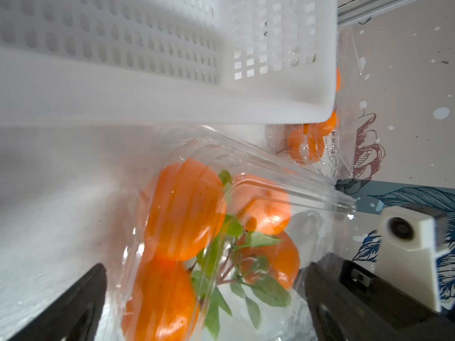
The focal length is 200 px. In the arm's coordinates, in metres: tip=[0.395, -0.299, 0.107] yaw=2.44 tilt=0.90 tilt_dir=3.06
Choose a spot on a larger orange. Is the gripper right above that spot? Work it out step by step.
Larger orange: at (186, 215)
Where the gripper would land: (151, 243)
Error right in the picture ≈ 0.017 m
Error up in the picture ≈ 0.016 m
Picture right, in the arm's axes = (cos(yaw), sin(yaw)) = (cos(2.44), sin(2.44)) = (-0.764, 0.645)
Picture up, in the arm's axes = (-sin(yaw), cos(yaw)) = (-0.645, -0.764)
Move = error right × picture right + error up × picture up = 0.017 × (-0.764, 0.645) + 0.016 × (-0.645, -0.764) = (-0.023, -0.001) m
New position = tip + move = (0.395, -0.299) + (-0.023, -0.001) = (0.372, -0.300) m
Distance to move = √((-0.023)² + (-0.001)²) = 0.023 m
Lined up (within 0.02 m)? 0.023 ≥ 0.02, so no
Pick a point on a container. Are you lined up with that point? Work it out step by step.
Container: at (12, 36)
Where the gripper would land: (151, 243)
Error right in the picture ≈ -0.063 m
Error up in the picture ≈ 0.115 m
Picture right, in the arm's axes = (cos(yaw), sin(yaw)) = (cos(2.44), sin(2.44)) = (-0.764, 0.645)
Picture up, in the arm's axes = (-sin(yaw), cos(yaw)) = (-0.645, -0.764)
Move = error right × picture right + error up × picture up = -0.063 × (-0.764, 0.645) + 0.115 × (-0.645, -0.764) = (-0.026, -0.128) m
New position = tip + move = (0.395, -0.299) + (-0.026, -0.128) = (0.369, -0.427) m
Distance to move = √((-0.026)² + (-0.128)²) = 0.131 m
Lined up (within 0.02 m)? 0.131 ≥ 0.02, so no
